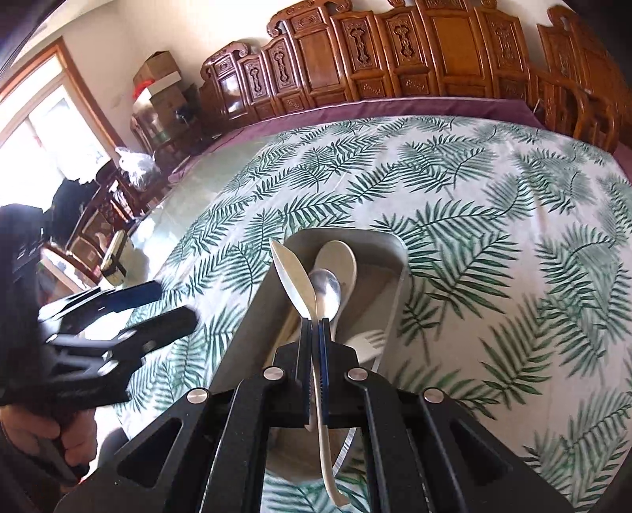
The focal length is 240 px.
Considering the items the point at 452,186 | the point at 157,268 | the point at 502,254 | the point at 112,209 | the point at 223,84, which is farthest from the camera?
the point at 223,84

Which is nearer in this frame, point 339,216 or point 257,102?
point 339,216

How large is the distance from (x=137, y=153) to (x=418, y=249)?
2.09 metres

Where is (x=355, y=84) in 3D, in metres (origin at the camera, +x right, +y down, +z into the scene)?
(0.204, -0.915, 0.959)

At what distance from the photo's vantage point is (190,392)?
2.55 inches

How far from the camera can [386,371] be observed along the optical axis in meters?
0.19

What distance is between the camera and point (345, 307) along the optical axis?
9.27 inches

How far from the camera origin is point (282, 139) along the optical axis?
2.002 feet

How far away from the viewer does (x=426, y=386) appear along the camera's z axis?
165mm

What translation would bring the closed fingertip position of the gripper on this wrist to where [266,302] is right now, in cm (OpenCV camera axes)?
(-4.6, -0.2, 9.5)

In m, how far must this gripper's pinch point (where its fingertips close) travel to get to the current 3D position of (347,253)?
0.12

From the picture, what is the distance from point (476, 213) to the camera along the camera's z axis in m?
0.24

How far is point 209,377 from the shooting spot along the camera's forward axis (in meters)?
0.24

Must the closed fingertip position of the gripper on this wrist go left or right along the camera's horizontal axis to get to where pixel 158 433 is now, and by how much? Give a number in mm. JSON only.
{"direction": "left", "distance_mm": 46}

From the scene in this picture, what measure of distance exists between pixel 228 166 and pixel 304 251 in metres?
0.53

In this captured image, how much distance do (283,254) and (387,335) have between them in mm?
87

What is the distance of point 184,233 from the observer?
18.78 inches

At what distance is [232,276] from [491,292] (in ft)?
1.04

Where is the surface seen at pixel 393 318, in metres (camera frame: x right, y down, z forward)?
(0.054, 0.036, 0.159)

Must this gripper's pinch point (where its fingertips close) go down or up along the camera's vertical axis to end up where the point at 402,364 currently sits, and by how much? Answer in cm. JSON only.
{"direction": "down", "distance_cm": 4.7}

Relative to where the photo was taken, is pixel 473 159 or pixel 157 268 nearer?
pixel 473 159

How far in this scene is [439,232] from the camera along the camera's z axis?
0.25 m

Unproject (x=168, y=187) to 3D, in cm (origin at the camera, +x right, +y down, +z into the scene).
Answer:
(-105.0, -57.1, 146.2)

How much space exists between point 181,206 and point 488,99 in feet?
4.08

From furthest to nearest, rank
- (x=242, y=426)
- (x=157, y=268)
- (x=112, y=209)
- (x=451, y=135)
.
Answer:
(x=112, y=209) > (x=157, y=268) > (x=451, y=135) > (x=242, y=426)

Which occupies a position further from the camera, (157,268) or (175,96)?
(175,96)

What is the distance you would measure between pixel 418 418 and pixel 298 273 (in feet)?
0.35
